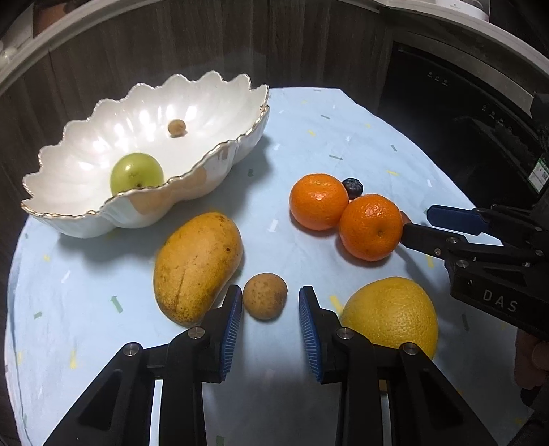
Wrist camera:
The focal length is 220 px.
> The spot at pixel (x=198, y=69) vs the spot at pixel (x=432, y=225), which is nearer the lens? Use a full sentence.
For the spot at pixel (x=198, y=69) versus the spot at pixel (x=432, y=225), closer to the camera is the spot at pixel (x=432, y=225).
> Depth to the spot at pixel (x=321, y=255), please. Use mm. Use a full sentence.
From the viewpoint of this photo, the spot at pixel (x=321, y=255) is 156 mm away.
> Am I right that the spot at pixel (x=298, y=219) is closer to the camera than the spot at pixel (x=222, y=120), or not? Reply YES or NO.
YES.
